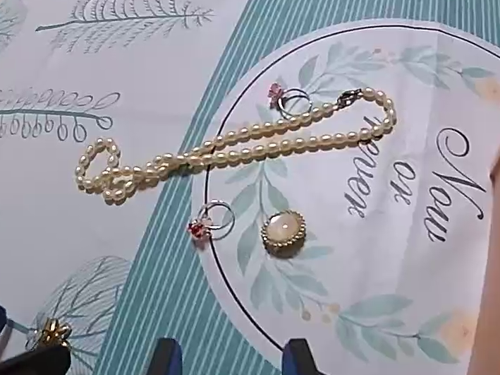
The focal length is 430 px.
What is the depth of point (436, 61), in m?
0.199
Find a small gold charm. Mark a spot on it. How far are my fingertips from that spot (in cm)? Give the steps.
Where the fingertips would meet: at (234, 357), depth: about 12.9 cm
Small gold charm: at (282, 234), depth: about 18.5 cm
Ahead = object depth - fingertip depth = 18.5 - 12.9 = 5.6 cm
Right of the fingertips: about 2.1 cm
Down from the fingertips: about -3.8 cm
Straight-line distance = sqrt(ahead^2 + right^2 + down^2) = sqrt(5.6^2 + 2.1^2 + (-3.8)^2) = 7.1 cm
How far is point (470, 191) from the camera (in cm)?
17.3
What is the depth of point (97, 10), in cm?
28.8
